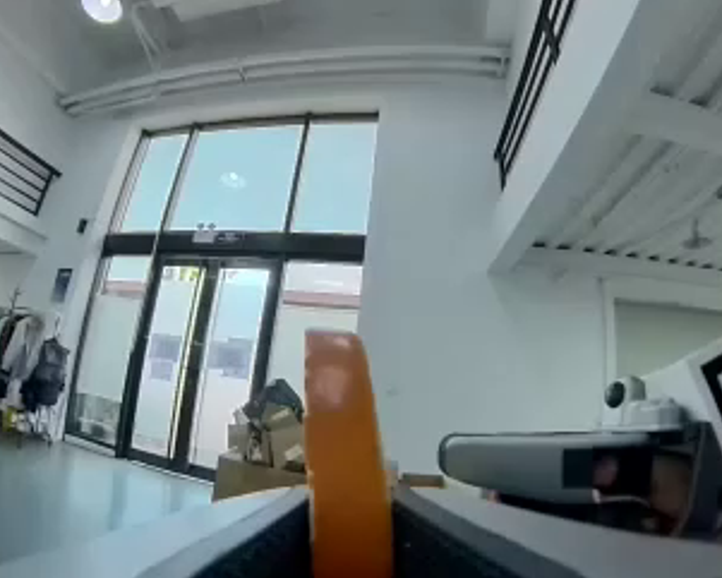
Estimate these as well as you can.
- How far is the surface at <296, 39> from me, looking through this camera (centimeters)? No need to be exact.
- The camera is 417 cm from the surface at <296, 39>.
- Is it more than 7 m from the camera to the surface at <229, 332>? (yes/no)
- no
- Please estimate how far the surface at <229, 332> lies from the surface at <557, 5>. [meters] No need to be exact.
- That's roughly 3.96 m.
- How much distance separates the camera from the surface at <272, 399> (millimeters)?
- Around 2836 mm.
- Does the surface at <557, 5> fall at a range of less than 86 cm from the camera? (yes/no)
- no
